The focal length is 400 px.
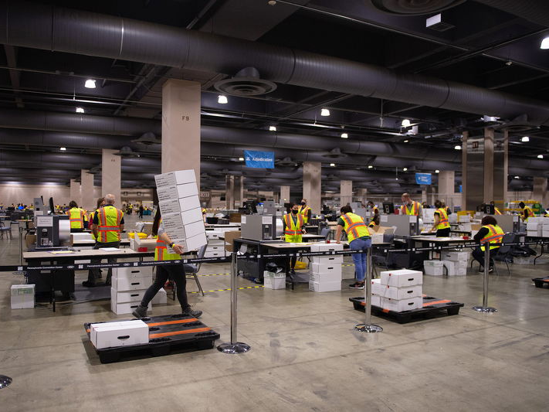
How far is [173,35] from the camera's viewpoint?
6.60m

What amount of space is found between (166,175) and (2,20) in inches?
135

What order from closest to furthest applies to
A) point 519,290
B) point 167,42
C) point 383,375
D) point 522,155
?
1. point 383,375
2. point 167,42
3. point 519,290
4. point 522,155

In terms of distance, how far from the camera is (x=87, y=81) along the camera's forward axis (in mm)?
10094

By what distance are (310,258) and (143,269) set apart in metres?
3.73

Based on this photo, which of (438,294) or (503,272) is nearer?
(438,294)

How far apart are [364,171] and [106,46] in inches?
1043

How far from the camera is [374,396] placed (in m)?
3.29

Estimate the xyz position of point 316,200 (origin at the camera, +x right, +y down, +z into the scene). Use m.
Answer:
(2.31, -0.29, 22.09)

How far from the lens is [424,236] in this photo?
34.8 ft

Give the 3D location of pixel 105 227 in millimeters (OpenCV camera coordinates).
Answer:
(-3078, 394, 7297)

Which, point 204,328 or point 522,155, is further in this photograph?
point 522,155

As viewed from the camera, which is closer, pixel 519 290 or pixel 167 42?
pixel 167 42

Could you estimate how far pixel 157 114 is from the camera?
45.3 feet

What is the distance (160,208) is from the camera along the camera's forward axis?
5.12m

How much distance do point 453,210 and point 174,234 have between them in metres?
25.1

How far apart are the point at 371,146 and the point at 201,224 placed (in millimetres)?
13879

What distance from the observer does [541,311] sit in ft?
20.4

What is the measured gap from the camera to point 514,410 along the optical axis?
3103mm

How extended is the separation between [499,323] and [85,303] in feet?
20.0

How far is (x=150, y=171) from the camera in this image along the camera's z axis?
29.8 m

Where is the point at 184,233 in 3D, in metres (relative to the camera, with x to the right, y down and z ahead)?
(-1.10, 0.34, 4.94)

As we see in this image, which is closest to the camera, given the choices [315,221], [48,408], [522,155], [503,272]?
[48,408]
